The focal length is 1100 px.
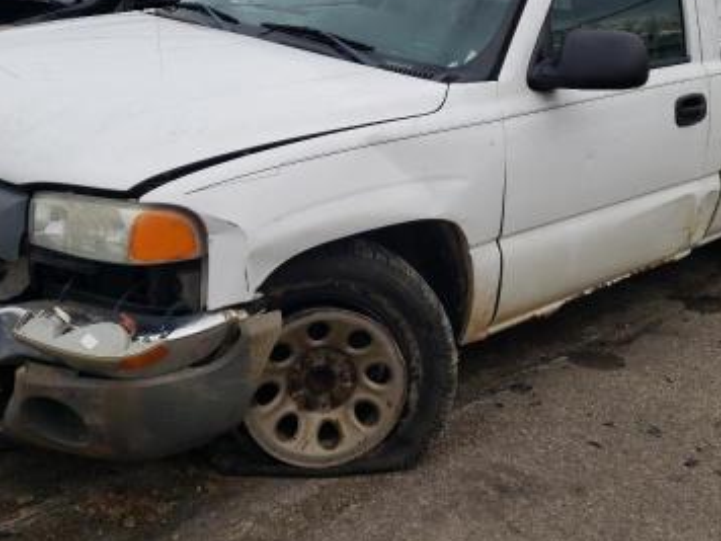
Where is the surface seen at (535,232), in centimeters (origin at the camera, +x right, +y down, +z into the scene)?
(61, -13, 384)

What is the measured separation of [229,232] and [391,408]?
93 cm

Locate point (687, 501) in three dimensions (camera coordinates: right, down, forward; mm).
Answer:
(1036, 730, 3511)

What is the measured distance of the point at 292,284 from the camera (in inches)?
124

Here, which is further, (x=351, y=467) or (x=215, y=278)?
(x=351, y=467)

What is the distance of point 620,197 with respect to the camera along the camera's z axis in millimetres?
4174

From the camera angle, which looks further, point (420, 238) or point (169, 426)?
point (420, 238)

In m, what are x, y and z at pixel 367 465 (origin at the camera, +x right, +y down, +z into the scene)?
(0.02, 0.61, 3.54)

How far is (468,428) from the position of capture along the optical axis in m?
3.96

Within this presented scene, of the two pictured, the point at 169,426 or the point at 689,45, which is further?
the point at 689,45

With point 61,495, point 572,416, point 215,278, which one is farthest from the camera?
point 572,416

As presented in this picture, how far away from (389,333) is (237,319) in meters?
0.63

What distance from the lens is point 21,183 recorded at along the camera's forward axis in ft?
9.43

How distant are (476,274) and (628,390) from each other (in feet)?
3.50

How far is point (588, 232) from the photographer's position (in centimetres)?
406

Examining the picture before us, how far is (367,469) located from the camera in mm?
3547

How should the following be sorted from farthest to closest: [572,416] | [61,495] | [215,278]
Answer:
[572,416] > [61,495] > [215,278]

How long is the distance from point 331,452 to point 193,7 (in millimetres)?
1995

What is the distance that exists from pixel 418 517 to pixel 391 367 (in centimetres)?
45

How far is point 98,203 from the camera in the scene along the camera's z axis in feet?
9.18

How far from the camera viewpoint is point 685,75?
441 centimetres

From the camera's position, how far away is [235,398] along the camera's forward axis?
3.00 metres

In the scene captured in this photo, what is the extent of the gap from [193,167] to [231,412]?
0.68 m
